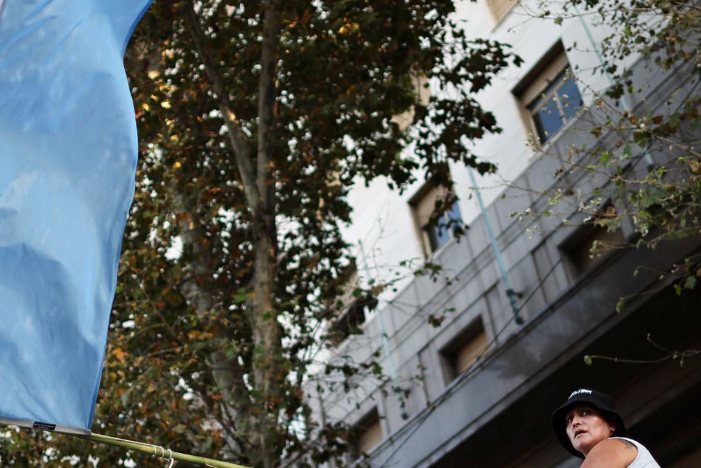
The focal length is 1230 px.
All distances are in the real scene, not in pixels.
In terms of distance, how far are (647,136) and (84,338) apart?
15.9ft

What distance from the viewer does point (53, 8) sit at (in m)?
4.96

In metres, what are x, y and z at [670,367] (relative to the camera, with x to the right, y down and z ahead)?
(3.33, 1.39, 12.92)

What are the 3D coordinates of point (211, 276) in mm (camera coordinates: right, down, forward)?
(-1444, 434, 12646)

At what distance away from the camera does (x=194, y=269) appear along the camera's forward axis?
12.5 meters

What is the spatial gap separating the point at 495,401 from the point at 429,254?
4478 millimetres

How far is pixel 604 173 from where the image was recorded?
12923mm

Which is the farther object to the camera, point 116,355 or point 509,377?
point 509,377

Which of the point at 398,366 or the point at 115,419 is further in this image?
the point at 398,366

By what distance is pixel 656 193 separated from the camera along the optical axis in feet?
24.6

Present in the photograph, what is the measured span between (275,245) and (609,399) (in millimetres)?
7467

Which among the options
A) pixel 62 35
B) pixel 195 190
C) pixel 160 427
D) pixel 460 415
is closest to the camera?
pixel 62 35

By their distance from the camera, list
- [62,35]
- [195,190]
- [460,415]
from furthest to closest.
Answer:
1. [460,415]
2. [195,190]
3. [62,35]

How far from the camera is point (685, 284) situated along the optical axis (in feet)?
25.8

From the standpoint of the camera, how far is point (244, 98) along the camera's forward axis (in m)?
13.7

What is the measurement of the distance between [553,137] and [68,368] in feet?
19.0

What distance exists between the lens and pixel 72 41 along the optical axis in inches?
191

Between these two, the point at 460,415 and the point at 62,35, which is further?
the point at 460,415

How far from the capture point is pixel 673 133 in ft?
28.0

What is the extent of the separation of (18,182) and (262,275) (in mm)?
6896

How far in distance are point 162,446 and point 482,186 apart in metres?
7.39

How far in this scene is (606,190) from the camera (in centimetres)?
1102

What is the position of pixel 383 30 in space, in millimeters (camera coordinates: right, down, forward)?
(371, -2282, 13736)
